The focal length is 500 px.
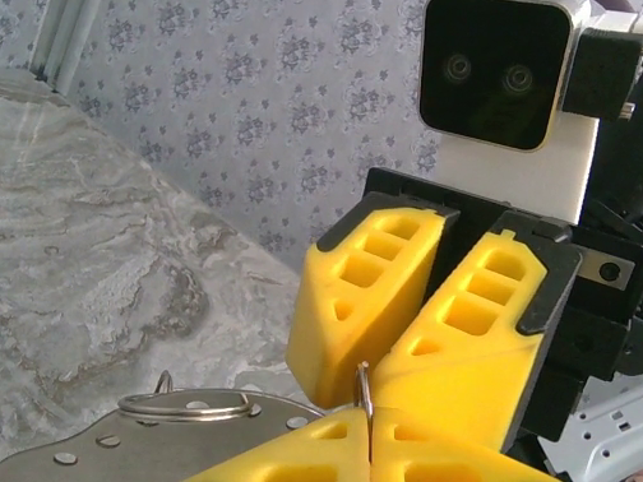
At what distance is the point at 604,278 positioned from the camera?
15.2cm

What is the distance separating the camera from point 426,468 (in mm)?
69

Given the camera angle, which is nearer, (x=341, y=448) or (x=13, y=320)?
(x=341, y=448)

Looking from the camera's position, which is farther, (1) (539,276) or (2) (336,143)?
(2) (336,143)

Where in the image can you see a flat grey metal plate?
(23,472)

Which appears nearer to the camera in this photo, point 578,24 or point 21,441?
point 578,24

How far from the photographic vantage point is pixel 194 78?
0.740m

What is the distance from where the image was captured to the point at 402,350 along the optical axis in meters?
0.100

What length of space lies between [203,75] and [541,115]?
669mm

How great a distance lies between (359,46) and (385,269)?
1.954 ft

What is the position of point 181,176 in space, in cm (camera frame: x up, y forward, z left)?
(10.0, 79.8, 21.6)

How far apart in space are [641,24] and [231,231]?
0.604 metres

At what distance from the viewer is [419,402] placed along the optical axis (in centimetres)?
9.7

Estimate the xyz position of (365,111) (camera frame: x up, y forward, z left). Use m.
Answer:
(0.176, 0.681, -0.060)

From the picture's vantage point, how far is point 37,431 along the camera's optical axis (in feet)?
1.191

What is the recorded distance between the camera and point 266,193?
76.5 centimetres

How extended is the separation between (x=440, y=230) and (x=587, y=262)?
5.3 centimetres

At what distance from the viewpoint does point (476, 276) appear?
0.393 ft
